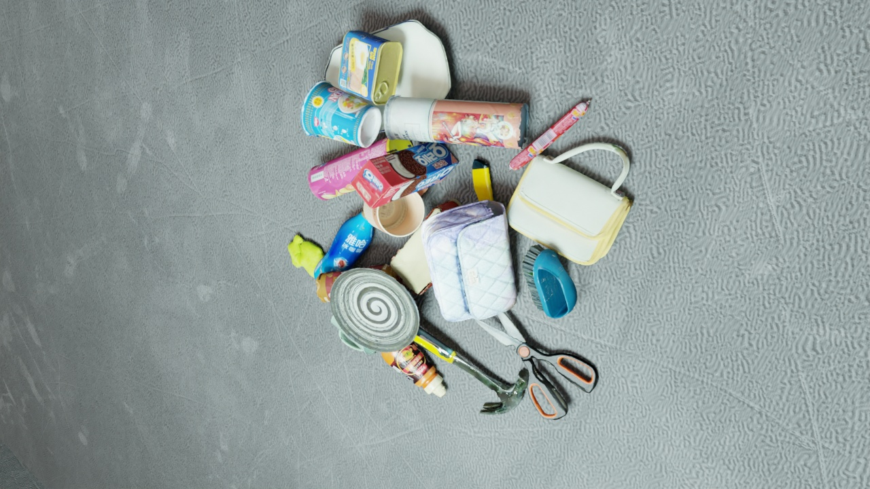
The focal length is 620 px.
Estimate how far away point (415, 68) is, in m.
1.038
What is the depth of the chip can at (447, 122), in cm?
95.9
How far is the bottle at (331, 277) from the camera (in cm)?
117.4
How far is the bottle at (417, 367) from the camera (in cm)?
120.2
